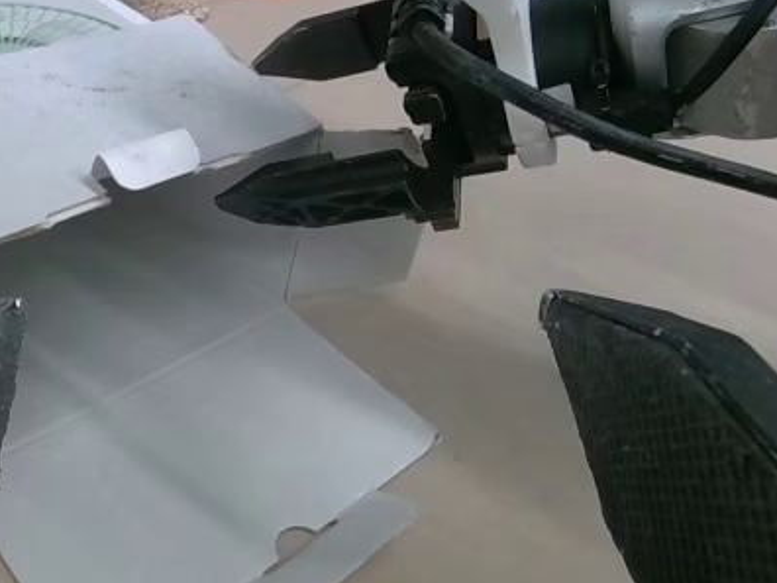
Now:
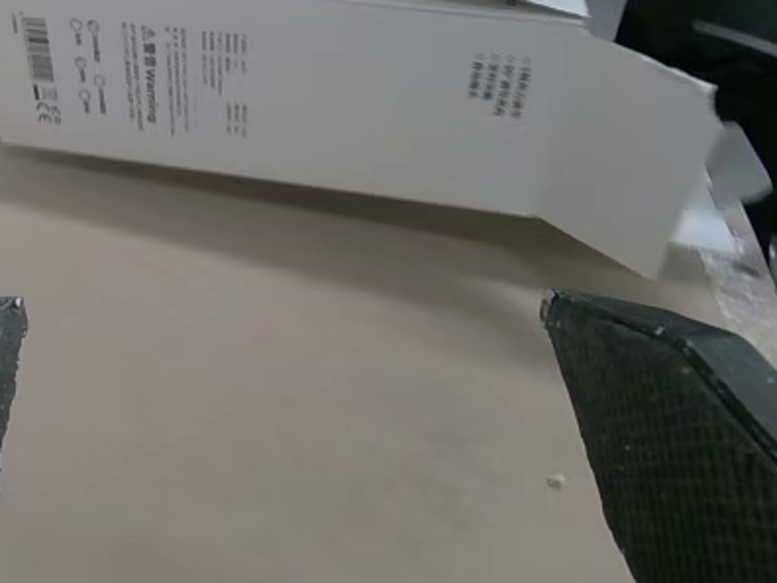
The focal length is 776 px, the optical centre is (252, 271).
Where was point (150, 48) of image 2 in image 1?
hidden
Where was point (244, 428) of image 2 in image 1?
[426, 374]
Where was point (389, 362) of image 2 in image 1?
hidden
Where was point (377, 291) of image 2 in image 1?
hidden
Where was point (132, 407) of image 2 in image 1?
[339, 335]
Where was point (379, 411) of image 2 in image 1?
[547, 391]
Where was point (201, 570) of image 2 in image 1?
[368, 464]
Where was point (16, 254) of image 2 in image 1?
hidden
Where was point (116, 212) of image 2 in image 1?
hidden
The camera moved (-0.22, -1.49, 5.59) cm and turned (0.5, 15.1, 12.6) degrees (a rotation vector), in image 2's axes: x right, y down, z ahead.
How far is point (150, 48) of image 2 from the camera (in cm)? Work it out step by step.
In image 1: hidden, so can't triangulate
Depth by eye ~ 32.2 cm
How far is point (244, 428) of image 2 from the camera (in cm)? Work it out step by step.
In image 1: (426, 374)
Lens distortion: small
Without the rotation = (426, 374) rotated by (-0.5, -15.1, -12.6) degrees = (239, 361)
Parallax in y = 361 - 428 = -67 px
Pixels from centre = 361 - 271 = 90 px
Depth = (focal length * move down - pixels from centre * move ahead) / parallax = (776 * (-1.49) - 90 * 5.59) / (-67) = (-1156.24 - 503.1) / (-67) = -1659.34 / (-67) = 24.8 cm
